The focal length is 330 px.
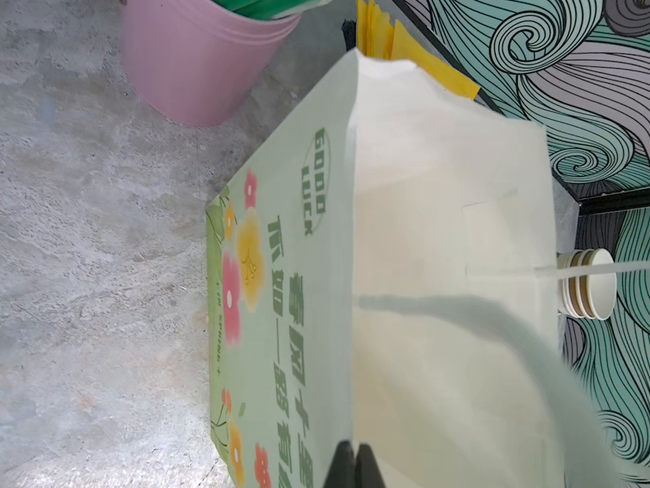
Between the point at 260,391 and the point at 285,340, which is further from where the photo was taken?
the point at 260,391

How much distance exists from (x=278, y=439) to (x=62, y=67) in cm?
31.8

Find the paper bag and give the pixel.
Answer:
[424, 269]

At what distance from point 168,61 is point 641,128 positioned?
2.545 ft

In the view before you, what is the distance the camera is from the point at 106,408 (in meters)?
0.283

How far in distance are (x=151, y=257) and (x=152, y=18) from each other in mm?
172

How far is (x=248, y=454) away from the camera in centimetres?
18.8

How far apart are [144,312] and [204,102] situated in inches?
6.93

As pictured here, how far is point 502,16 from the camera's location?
19.72 inches

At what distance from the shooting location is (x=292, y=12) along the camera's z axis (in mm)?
201

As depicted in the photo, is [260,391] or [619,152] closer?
[260,391]

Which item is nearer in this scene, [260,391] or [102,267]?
[260,391]

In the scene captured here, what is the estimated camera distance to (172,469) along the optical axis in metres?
0.300

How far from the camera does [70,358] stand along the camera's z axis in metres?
0.275

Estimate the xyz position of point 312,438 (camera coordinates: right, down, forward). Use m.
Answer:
(-0.004, 0.060, 0.107)

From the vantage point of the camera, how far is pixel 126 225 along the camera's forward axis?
11.92 inches

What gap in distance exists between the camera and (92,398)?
0.916 ft

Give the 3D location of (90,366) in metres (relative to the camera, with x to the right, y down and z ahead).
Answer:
(-0.188, 0.093, 0.281)
